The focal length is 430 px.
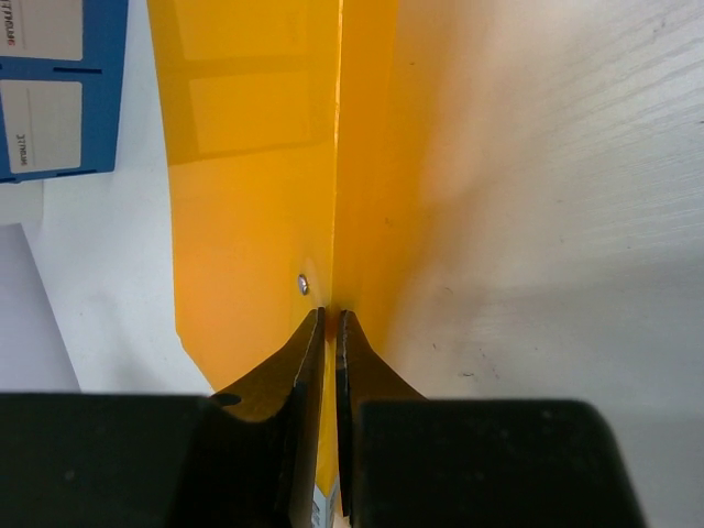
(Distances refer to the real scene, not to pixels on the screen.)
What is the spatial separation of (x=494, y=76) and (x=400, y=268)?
8.4cm

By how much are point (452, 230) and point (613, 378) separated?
0.244 feet

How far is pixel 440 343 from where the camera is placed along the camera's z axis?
186mm

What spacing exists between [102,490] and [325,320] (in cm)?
10.0

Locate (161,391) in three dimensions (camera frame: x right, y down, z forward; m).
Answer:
(-0.220, 0.139, 0.493)

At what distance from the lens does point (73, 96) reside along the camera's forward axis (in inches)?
13.04

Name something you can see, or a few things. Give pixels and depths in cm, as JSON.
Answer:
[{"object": "rack", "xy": [55, 89], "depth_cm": 32.0}, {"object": "thin orange sheet", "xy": [254, 165], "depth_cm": 23.4}]

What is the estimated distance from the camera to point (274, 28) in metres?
0.196

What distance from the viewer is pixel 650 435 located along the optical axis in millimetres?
136

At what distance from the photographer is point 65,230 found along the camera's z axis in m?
0.618

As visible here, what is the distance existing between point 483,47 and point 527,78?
19mm

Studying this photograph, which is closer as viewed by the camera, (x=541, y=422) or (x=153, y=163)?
(x=541, y=422)

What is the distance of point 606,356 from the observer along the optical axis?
0.456ft

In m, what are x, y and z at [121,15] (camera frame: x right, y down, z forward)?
(-0.167, -0.184, 0.308)

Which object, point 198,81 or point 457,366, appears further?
point 198,81

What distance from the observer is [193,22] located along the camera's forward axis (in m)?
0.241

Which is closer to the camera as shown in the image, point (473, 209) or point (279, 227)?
point (473, 209)

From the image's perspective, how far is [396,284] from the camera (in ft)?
0.638
